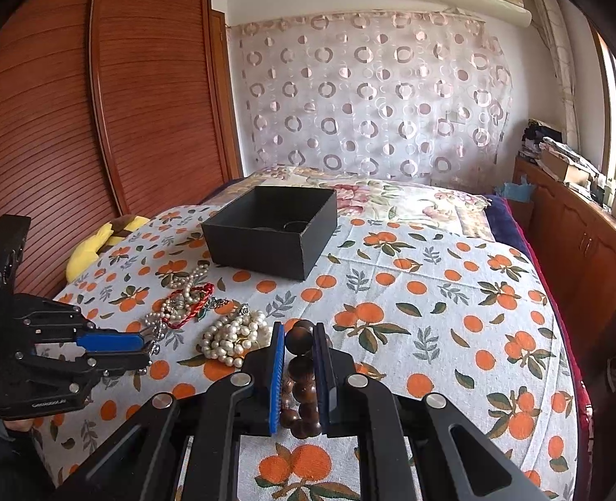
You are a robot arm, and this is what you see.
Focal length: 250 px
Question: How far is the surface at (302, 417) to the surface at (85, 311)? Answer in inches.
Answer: 12.8

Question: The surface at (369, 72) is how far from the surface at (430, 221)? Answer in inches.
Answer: 57.0

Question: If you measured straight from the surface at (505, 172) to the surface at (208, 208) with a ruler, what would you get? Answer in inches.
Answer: 87.3

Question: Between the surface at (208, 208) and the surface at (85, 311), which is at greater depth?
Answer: surface at (208, 208)

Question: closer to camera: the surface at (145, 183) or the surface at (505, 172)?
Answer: surface at (145, 183)

